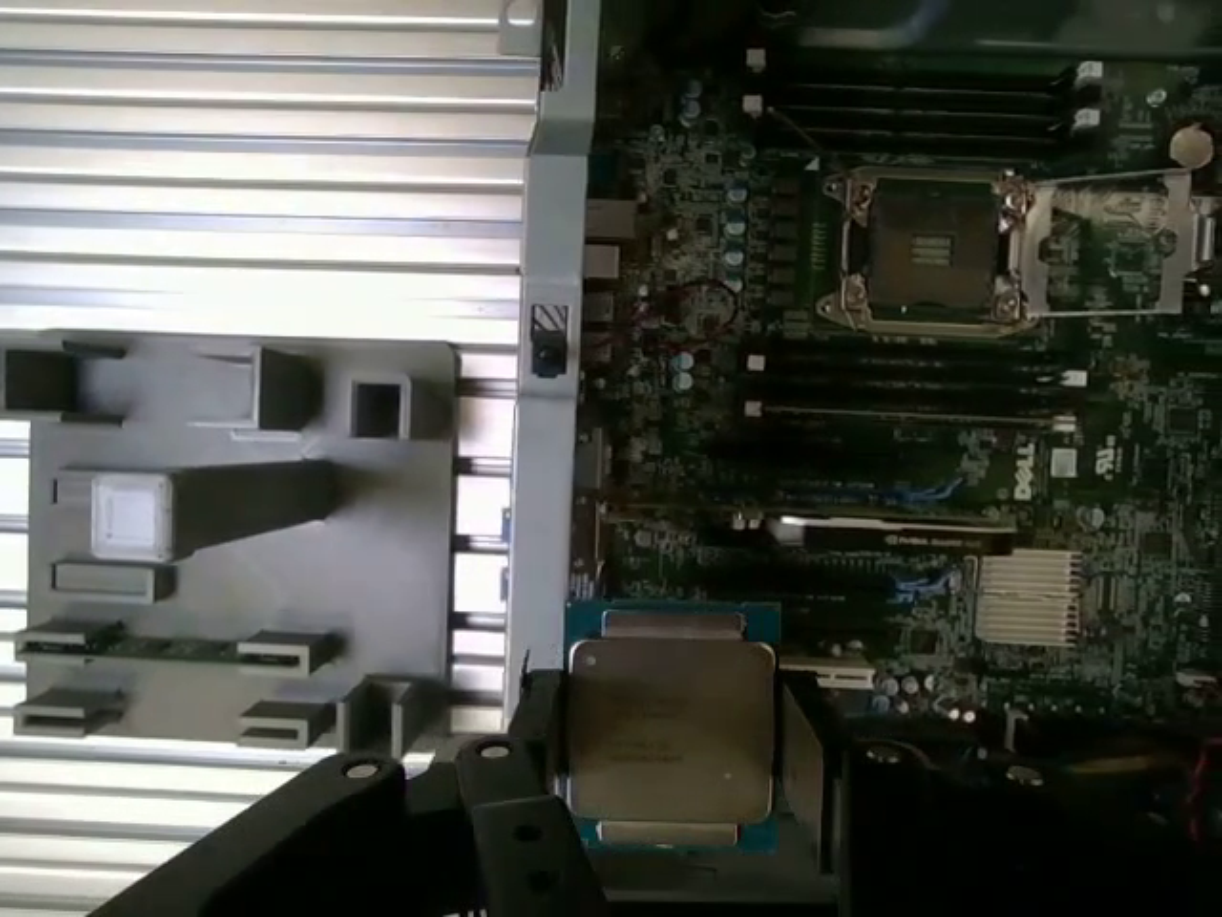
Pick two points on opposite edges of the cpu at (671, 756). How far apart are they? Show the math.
True span: about 5.1 cm
Endpoints: (671, 602), (671, 847)
Apparent span = 847 - 602 = 245 px
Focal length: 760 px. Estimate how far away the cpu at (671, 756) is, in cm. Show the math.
Distance = focal length * true span / apparent span = 760 * 5.1 / 245 = 15.8 cm
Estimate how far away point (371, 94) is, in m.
0.376
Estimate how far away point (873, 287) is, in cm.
34.8
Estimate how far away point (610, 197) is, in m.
0.347
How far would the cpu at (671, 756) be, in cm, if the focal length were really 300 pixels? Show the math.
Distance = focal length * true span / apparent span = 300 * 5.1 / 245 = 6.2 cm
